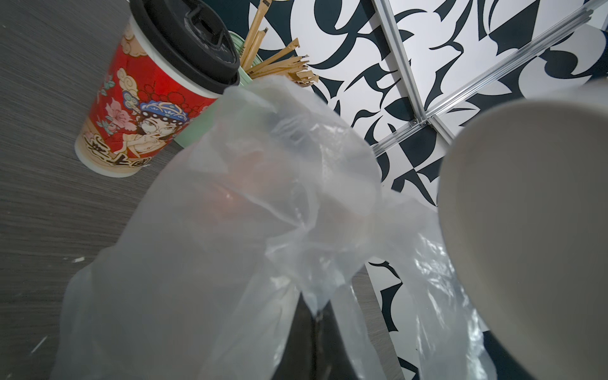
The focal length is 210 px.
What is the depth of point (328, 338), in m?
0.07
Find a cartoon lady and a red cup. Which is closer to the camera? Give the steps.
Cartoon lady: at (161, 119), depth ≈ 18.8 cm
Red cup: at (157, 90), depth ≈ 16.7 cm
Depths: 16.7 < 18.8
Closer to the camera: red cup
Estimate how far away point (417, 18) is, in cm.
56.5
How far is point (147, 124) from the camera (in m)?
0.19
